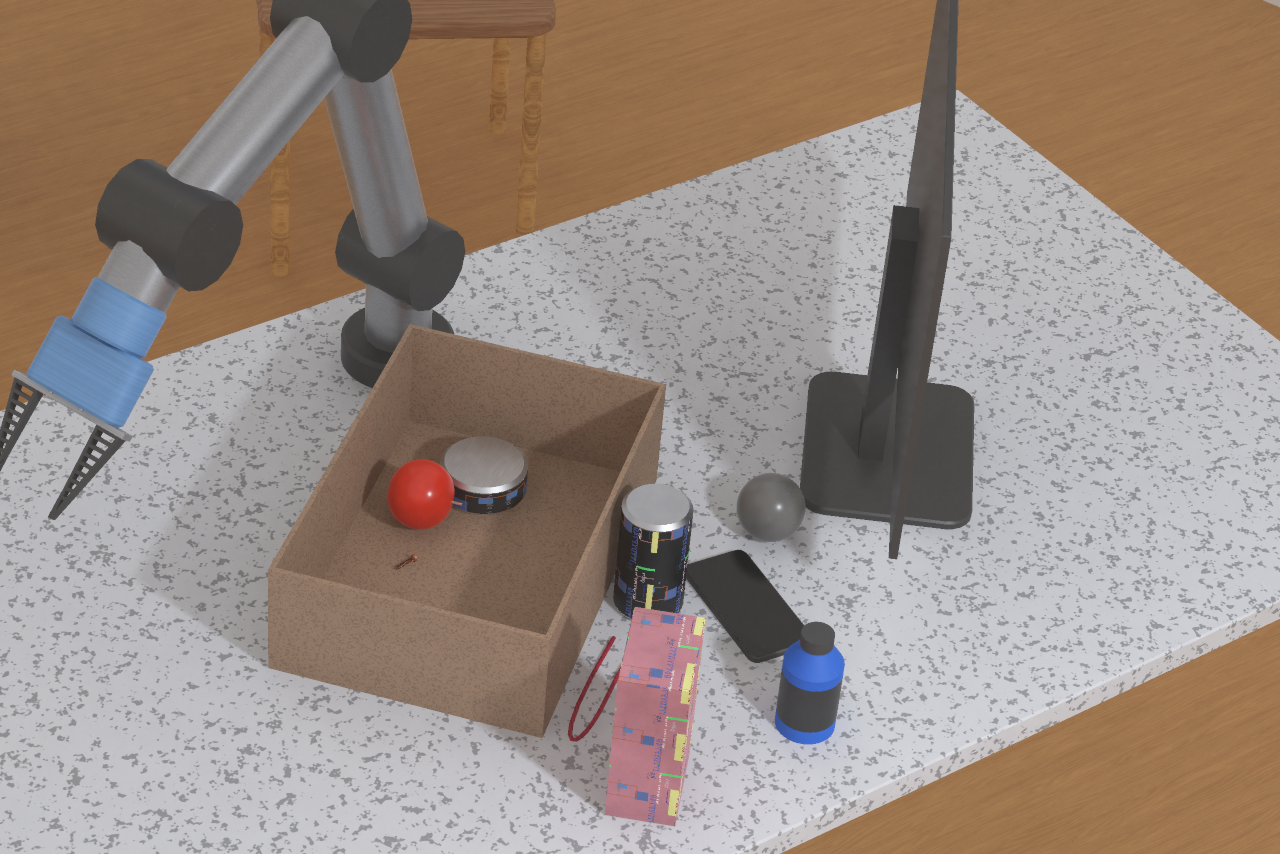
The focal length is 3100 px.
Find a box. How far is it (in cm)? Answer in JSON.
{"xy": [654, 716], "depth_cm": 261.3}
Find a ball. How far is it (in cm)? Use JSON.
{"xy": [771, 507], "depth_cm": 294.6}
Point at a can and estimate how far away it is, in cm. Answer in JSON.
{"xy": [653, 549], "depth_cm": 282.6}
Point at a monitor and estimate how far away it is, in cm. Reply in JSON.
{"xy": [904, 343], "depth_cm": 296.6}
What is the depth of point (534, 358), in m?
2.995
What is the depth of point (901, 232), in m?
2.921
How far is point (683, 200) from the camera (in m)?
3.422
